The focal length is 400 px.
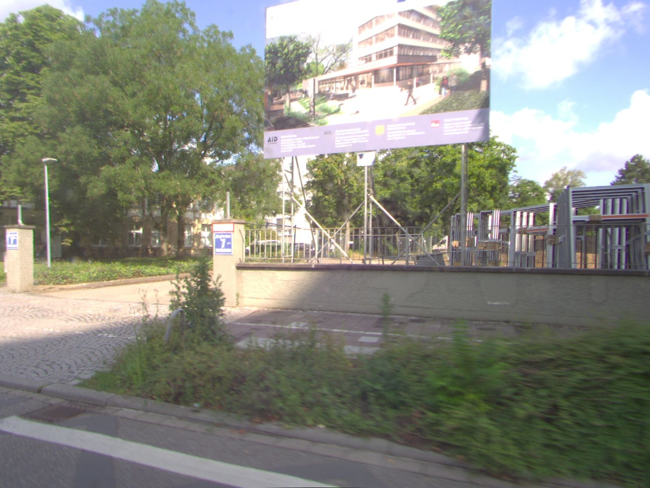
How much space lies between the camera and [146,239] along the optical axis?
37.4 meters

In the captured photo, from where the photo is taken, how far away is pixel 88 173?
20.2 m

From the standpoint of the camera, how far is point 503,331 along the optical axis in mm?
6929

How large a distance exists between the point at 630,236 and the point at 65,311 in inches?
483

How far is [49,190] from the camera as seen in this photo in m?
20.0

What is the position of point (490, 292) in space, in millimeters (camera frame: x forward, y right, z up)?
(7493, 3059, -861)

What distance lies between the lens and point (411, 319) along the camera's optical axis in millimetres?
7923

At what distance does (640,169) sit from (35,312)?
95.2 m

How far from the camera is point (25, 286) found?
1219 centimetres

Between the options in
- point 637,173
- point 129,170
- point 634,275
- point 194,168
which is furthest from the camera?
point 637,173

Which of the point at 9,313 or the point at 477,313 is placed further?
the point at 9,313

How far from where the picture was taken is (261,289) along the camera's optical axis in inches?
359

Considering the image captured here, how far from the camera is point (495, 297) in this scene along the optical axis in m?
7.44

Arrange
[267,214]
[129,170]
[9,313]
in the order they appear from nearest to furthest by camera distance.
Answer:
[9,313]
[129,170]
[267,214]

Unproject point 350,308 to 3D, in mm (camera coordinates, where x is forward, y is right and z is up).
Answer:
(8383, 532, -1313)

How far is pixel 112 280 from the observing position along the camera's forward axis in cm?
1425

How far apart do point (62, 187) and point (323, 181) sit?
1984 cm

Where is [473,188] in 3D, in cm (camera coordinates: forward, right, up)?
(3005, 1101, 396)

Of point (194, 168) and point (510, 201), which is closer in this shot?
point (194, 168)

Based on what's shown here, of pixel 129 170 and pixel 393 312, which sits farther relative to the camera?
pixel 129 170

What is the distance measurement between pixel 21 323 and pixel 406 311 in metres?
7.96

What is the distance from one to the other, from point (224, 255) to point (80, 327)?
322 centimetres

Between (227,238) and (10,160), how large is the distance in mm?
21818
